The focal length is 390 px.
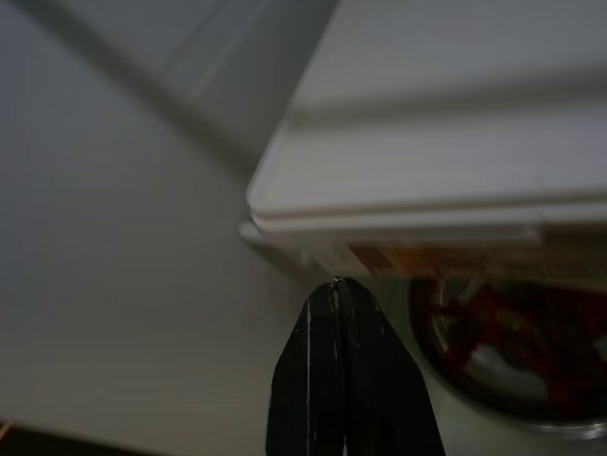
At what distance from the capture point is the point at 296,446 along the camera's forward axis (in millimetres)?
65

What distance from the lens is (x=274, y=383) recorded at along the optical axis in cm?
7.8

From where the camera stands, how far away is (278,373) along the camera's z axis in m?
0.08

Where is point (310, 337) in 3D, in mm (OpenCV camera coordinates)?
(1, 22, 80)

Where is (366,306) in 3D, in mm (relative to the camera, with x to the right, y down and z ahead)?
(14, 17, 87)

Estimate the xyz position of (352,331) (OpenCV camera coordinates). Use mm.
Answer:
(10, 21, 80)

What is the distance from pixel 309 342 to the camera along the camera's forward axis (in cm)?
8.0

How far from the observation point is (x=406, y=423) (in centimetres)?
6.3

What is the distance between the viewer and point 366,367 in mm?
72

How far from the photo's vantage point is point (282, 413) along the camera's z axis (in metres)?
0.07

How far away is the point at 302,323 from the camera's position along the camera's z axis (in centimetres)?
8.8

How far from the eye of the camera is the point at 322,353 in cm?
7.7
